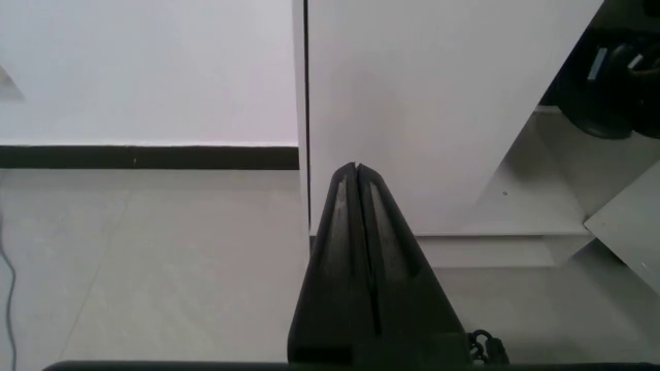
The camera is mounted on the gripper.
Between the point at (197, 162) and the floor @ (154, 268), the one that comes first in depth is the floor @ (154, 268).
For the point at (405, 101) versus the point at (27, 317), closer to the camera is the point at (405, 101).
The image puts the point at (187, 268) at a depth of six hundred seventy-one millimetres.
